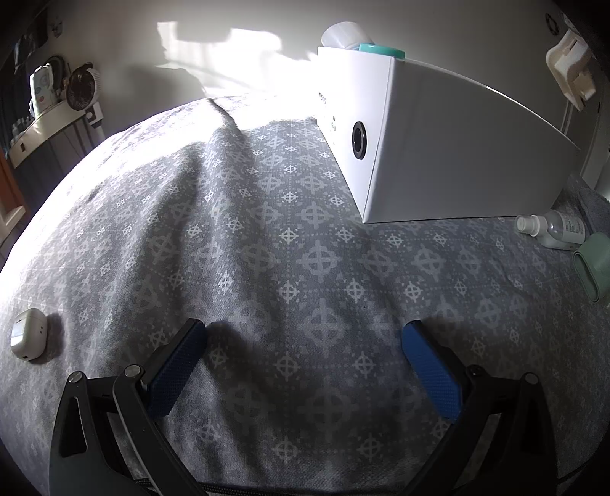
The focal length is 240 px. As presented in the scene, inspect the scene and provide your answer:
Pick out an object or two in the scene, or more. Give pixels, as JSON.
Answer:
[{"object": "white earbud case", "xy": [28, 339]}, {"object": "teal lid", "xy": [381, 50]}, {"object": "sage-green case", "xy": [594, 267]}, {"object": "white cap", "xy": [345, 34]}, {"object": "small clear bottle", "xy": [552, 228]}]

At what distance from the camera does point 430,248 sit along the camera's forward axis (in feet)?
0.465

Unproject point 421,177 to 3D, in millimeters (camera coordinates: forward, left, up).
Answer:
(125, -73, 45)

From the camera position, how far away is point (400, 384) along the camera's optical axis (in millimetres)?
93

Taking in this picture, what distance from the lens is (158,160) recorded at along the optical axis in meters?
0.225

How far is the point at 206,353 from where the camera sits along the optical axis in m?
0.102

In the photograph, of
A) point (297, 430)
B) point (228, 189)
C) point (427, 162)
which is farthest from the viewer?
point (228, 189)

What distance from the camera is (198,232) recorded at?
154 mm

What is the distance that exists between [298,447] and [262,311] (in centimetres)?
7.0

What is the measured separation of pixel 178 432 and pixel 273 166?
207 mm

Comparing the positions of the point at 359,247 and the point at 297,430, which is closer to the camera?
the point at 297,430

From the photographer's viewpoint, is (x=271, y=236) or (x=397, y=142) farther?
(x=271, y=236)

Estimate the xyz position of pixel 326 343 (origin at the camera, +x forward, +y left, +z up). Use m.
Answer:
(0.107, -0.012, -0.045)

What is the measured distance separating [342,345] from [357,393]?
0.083ft

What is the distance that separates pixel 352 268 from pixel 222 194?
11.2 centimetres

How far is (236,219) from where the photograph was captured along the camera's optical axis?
0.501 ft

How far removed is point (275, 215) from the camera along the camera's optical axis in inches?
6.33

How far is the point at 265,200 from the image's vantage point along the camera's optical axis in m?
0.171
